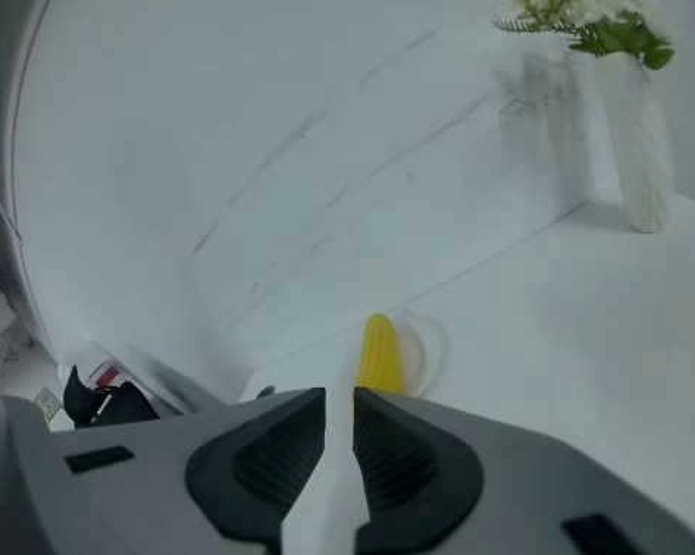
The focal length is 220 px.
i need the depth for the surface at (473, 354)
(Unit: inches) 9.2 inches.
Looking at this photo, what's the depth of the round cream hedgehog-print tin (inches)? Not in this picture.
Can you measure the surface at (153, 146) to the surface at (322, 179) (inches)? 12.8 inches.
Point to the corn. (379, 348)
